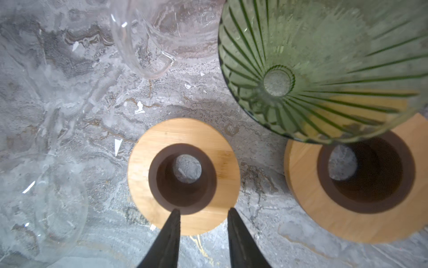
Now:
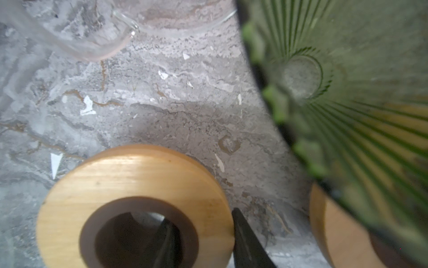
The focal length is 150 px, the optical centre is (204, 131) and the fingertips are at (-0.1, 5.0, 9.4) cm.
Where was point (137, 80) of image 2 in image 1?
[171, 90]
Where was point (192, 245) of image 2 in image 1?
[212, 182]
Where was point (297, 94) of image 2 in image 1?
[276, 94]
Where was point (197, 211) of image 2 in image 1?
[217, 158]
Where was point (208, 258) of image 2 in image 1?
[222, 194]
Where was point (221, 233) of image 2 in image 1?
[231, 177]
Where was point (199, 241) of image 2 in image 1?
[217, 180]
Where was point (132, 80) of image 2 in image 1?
[168, 90]
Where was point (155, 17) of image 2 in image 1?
[183, 51]
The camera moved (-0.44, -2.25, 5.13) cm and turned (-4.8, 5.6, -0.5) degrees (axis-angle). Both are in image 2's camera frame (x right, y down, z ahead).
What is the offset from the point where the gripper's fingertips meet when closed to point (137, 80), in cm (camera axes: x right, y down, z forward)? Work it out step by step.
Same point in image 1: (171, 90)
Lens distortion: small
Corrected for the turn = (171, 90) rotated by (4.8, -5.6, 0.5) degrees = (155, 74)
Disparity in x = 155 - 137 = 18 px
Pixels from centre = 155 - 204 = -49 px
Depth = (focal length * move right - pixels from centre * move ahead) / disparity = (150 * (-0.44) - (-49) * 5.13) / 18 = (-66 - (-251.37)) / 18 = 185.37 / 18 = 10.3 cm
Right of the camera: about -4.6 cm
Down from the camera: about -3.3 cm
From the fingertips = (right, down, depth) - fingertips = (-4.6, -3.3, 10.3) - (-0.1, 5.0, 9.4) = (-4.5, -8.3, 0.9) cm
Between the fingers? no
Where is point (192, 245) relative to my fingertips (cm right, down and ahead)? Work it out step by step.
Same point in image 1: (212, 182)
Lens distortion: small
Corrected for the turn = (212, 182) rotated by (4.8, -5.6, 0.5) degrees = (197, 168)
Disparity in y = 168 - 245 = -77 px
Pixels from centre = 168 - 131 = 37 px
Depth = (focal length * move down - pixels from centre * move ahead) / disparity = (150 * (-2.25) - 37 * 5.13) / (-77) = (-337.5 - 189.81) / (-77) = -527.31 / (-77) = 6.8 cm
Right of the camera: about -0.5 cm
Down from the camera: about 4.9 cm
From the fingertips = (right, down, depth) - fingertips = (-0.5, 4.9, 6.8) - (-0.1, 5.0, 9.4) = (-0.4, -0.1, -2.6) cm
Between the fingers? maybe
